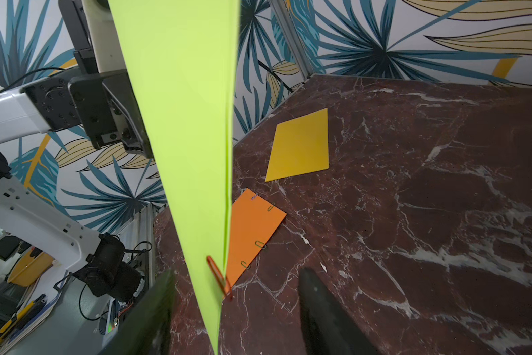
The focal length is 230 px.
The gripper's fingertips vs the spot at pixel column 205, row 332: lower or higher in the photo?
The gripper's fingertips are higher in the photo.
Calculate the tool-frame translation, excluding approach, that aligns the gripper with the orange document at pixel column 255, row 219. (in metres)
The in-plane displacement from the gripper axis to the orange document at pixel column 255, row 219 amounts to 0.039m to the right and 0.246m down.
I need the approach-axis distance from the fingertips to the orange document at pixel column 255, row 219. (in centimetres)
Around 30.4cm to go.
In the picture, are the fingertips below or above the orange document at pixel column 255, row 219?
In the picture, the fingertips are below the orange document at pixel column 255, row 219.
